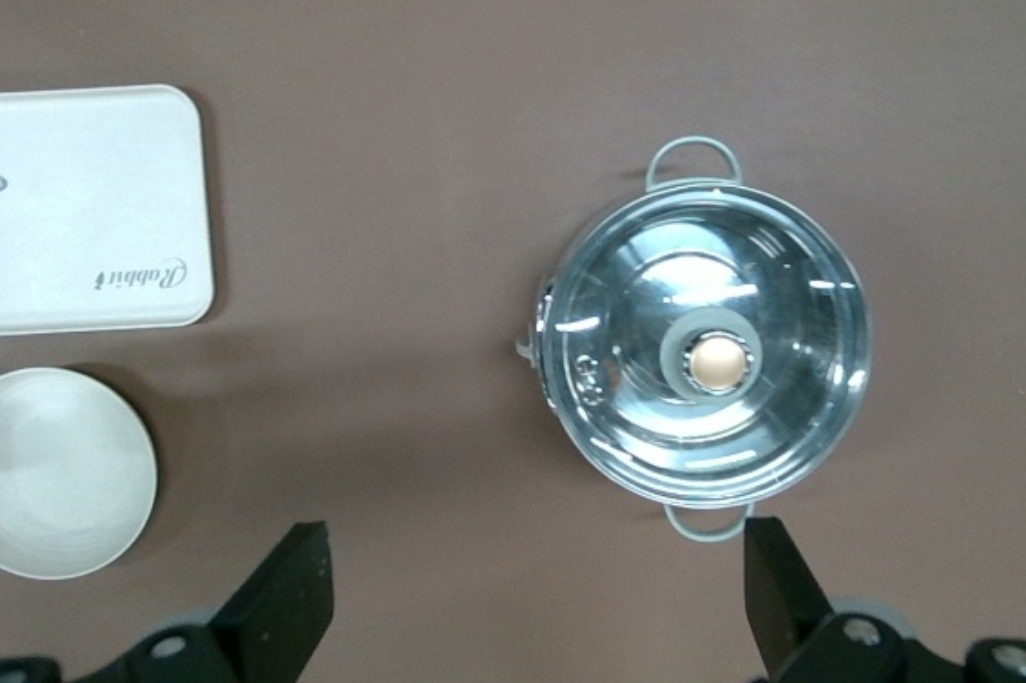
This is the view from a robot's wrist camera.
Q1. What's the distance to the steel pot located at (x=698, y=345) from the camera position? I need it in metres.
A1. 0.465 m

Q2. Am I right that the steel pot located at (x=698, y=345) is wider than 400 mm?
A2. no

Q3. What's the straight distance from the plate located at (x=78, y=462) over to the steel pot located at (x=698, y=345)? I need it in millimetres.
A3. 602 mm

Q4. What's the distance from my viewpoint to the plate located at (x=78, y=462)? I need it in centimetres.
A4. 65.9 cm

